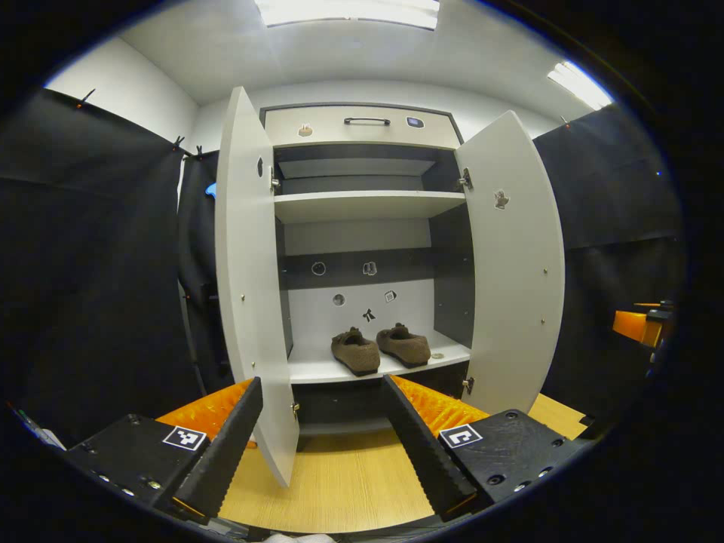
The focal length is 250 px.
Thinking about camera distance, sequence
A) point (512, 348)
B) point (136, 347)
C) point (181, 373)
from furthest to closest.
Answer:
point (181, 373) → point (136, 347) → point (512, 348)

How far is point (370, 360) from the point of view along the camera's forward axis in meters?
0.505

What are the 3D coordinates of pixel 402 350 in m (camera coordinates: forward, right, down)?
(0.553, 0.102, 0.215)

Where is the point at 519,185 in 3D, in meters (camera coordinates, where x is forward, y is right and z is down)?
(0.353, 0.301, -0.178)

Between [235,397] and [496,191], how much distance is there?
1.809 feet

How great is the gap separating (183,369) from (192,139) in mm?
1637

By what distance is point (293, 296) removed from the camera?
2.475 feet

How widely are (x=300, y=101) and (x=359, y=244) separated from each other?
138.8 centimetres

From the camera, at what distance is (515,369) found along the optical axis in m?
0.393

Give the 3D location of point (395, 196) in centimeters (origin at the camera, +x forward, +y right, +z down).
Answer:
(54.1, 8.3, -19.9)

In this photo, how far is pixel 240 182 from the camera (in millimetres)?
273

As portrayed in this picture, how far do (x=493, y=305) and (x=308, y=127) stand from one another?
2.091 feet

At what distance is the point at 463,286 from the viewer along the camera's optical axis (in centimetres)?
63.6

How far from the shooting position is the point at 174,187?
794 millimetres

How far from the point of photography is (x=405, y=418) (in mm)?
102

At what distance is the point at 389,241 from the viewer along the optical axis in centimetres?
81.6

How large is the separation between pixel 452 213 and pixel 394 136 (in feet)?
0.964

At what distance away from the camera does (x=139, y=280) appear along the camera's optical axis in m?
0.612

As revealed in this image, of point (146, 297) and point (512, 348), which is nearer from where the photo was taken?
point (512, 348)

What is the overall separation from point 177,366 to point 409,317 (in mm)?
1007

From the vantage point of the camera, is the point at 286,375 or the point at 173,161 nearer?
the point at 286,375

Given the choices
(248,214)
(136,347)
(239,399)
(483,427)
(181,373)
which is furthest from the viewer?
(181,373)
